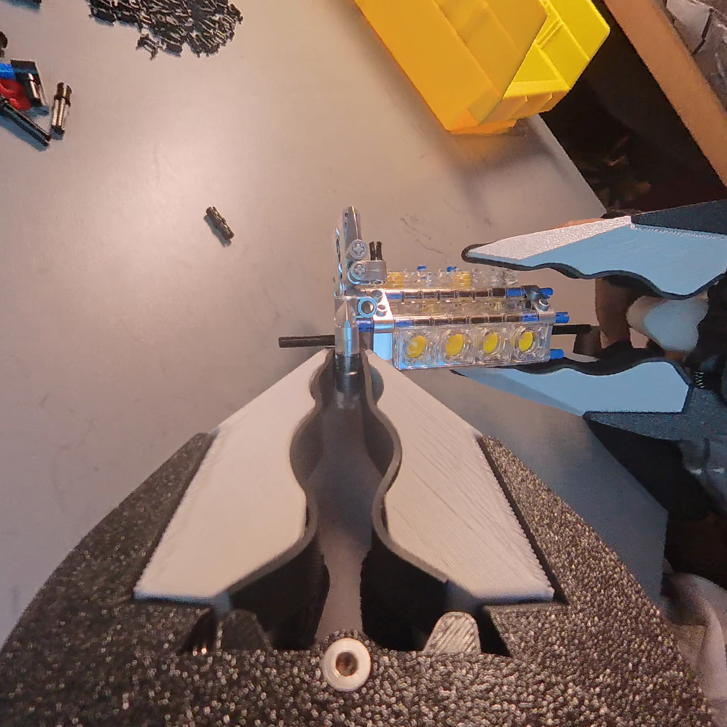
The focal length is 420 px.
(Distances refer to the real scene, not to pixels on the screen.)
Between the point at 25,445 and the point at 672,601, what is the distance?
1.367 feet

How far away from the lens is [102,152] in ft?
0.60

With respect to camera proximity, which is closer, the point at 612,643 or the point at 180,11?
the point at 612,643

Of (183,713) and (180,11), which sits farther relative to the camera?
(180,11)

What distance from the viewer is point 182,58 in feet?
0.78

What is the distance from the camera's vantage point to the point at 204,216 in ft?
0.66

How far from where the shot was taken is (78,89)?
191mm

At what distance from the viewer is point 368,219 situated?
0.904 feet

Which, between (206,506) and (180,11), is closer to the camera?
(206,506)

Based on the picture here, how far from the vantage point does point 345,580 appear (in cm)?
16.3

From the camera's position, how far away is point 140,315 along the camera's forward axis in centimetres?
16.3

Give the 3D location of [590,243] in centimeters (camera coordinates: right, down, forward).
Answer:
(9.2, -4.8, 17.9)

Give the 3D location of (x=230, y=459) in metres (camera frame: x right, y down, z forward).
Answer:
(-0.029, 0.021, 0.087)

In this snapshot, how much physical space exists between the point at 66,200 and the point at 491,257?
17.3cm

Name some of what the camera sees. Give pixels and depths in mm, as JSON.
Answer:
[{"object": "yellow bin", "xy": [448, 3], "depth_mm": 344}, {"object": "single black pin", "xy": [219, 223], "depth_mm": 199}, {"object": "grey counter", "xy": [71, 332], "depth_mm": 146}]

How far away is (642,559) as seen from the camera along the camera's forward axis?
0.29 meters

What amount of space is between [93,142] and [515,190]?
0.38m

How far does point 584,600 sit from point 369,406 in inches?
2.95
